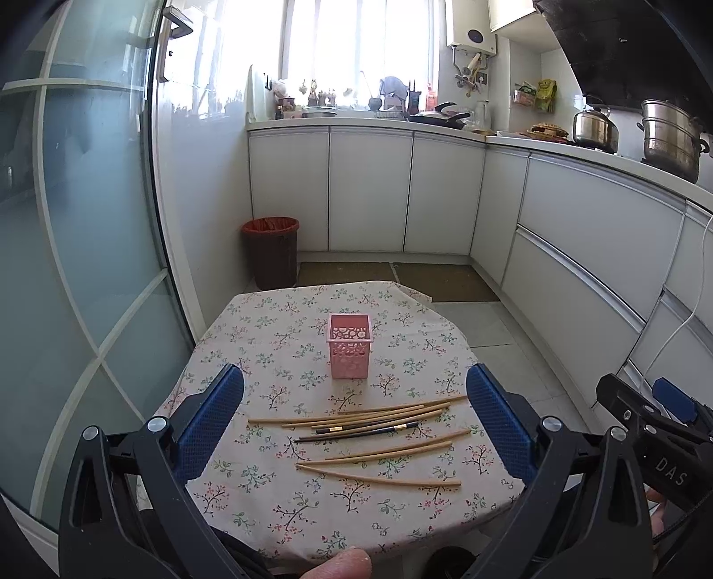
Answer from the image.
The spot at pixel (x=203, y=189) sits 77.7 centimetres from the camera.
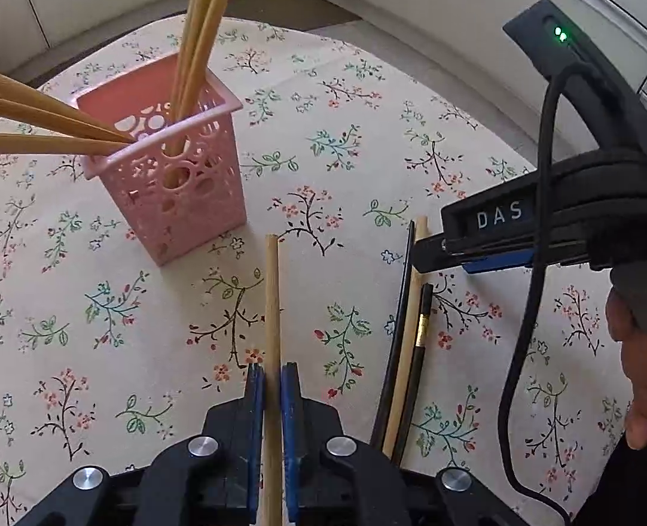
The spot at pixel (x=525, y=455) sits 18.3 centimetres from the camera.
